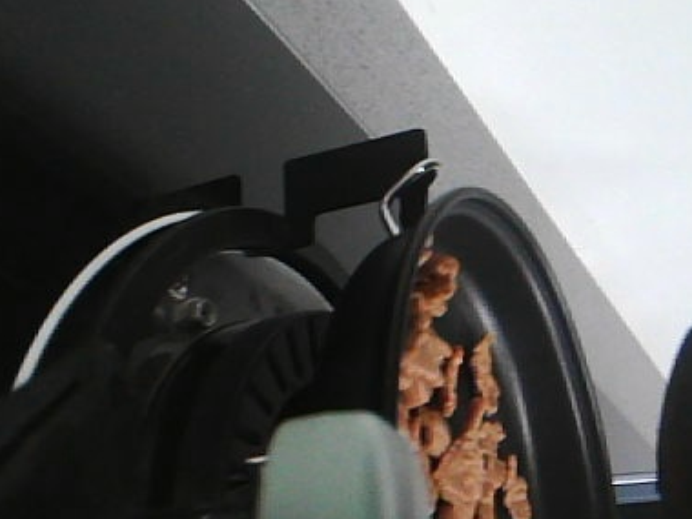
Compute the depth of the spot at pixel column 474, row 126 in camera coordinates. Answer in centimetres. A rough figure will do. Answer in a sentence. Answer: The distance between the lens and the spot at pixel column 474, row 126 is 52 centimetres.
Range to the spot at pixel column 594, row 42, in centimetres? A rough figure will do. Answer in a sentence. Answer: From the viewpoint of this photo, the spot at pixel column 594, row 42 is 46 centimetres away.
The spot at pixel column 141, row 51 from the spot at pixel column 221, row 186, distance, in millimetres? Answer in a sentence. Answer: The spot at pixel column 141, row 51 and the spot at pixel column 221, row 186 are 48 millimetres apart.
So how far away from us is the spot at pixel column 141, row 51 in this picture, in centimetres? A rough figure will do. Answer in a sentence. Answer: The spot at pixel column 141, row 51 has a depth from the camera of 27 centimetres.
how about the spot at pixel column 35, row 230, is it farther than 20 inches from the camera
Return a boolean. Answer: false
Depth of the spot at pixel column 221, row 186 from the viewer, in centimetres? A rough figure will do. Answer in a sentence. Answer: From the viewpoint of this photo, the spot at pixel column 221, row 186 is 29 centimetres away.
